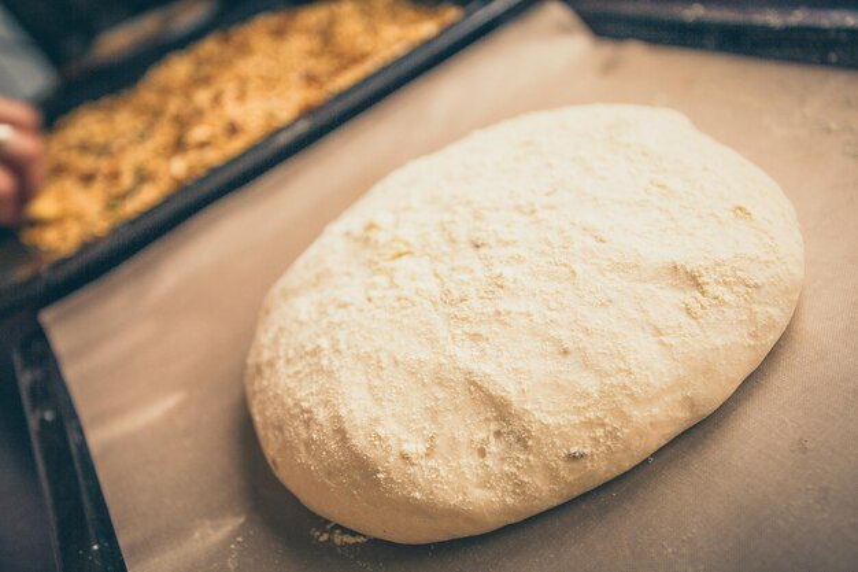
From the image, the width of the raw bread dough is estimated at 17.2 centimetres.
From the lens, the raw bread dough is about 32.3 centimetres away.
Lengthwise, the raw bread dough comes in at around 27.0 centimetres.
